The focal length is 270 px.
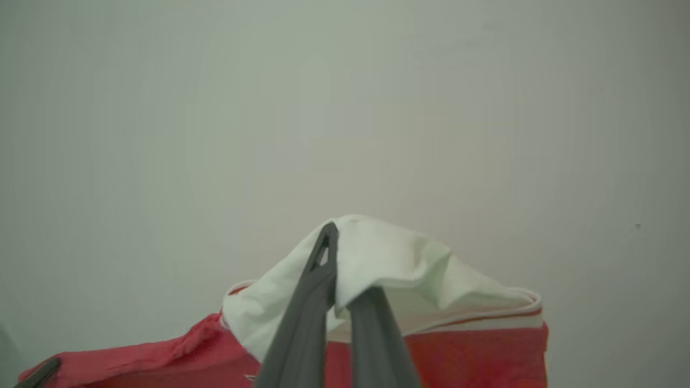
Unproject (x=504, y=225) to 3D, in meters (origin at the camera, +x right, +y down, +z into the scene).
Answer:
(0.226, 0.047, 0.367)

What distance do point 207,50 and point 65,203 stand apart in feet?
1.154

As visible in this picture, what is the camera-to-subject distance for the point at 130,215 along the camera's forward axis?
0.422 metres

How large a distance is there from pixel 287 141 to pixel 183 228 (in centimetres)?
22.1

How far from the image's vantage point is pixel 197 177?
415 mm

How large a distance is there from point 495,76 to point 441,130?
0.301ft

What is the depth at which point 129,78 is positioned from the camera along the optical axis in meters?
0.394

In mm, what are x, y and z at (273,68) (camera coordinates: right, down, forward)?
(-98, -175, 374)

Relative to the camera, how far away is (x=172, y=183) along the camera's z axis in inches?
16.36

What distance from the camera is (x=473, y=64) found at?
332 mm

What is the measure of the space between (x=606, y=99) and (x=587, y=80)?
0.114ft

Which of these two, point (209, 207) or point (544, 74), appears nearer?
point (544, 74)

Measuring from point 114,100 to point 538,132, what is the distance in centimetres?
61.4

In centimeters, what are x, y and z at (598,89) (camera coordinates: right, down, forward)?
(31.8, -12.7, 31.7)

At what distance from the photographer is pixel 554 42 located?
316 mm

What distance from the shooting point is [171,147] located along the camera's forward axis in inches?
16.04

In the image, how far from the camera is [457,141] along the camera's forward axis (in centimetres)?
35.5

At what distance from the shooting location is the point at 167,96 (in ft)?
1.297

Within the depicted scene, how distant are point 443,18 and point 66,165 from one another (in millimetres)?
618
